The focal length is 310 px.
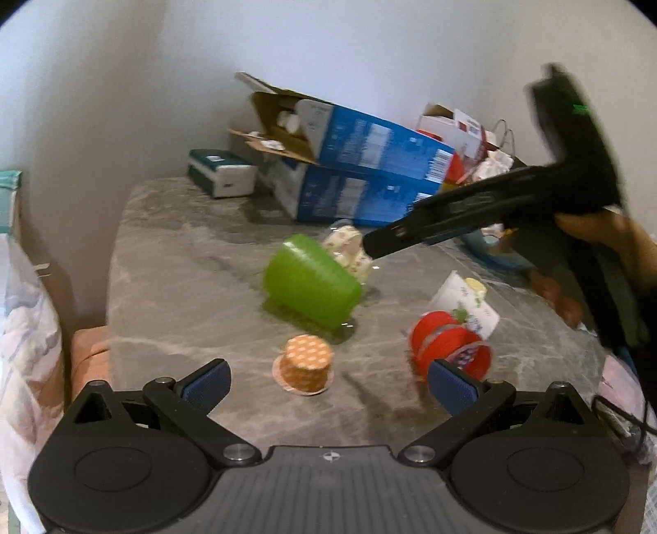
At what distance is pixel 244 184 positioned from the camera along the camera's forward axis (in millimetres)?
535

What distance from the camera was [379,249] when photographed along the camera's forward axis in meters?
0.202

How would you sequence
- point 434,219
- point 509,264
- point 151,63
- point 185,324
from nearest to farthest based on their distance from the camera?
point 434,219 < point 185,324 < point 151,63 < point 509,264

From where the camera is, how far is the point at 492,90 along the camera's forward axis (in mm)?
838

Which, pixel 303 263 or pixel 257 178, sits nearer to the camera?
pixel 303 263

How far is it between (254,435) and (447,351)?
169 millimetres

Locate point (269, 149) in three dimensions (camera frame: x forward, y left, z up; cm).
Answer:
(44.4, 9.3, 22.5)

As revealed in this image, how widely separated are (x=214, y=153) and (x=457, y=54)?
0.801 metres

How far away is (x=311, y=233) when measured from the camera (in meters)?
0.496

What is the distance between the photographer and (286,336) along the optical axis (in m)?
0.291

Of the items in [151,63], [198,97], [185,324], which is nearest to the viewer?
[185,324]

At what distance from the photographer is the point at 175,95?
46.9cm

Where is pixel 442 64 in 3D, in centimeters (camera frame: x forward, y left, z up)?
(69.2, -34.4, 68.7)

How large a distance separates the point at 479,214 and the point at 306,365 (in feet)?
0.534

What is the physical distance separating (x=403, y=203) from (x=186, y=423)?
0.598 m

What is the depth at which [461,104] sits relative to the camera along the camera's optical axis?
2.702 ft

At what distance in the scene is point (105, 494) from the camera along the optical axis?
36mm

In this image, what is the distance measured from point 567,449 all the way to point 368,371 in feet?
0.781

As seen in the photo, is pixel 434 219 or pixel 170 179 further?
pixel 170 179

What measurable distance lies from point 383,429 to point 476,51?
1.119m

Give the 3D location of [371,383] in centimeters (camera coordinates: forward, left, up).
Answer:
(27.0, -3.9, -8.4)

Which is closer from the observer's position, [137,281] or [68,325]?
[137,281]

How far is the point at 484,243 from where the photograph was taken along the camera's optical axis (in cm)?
57.3
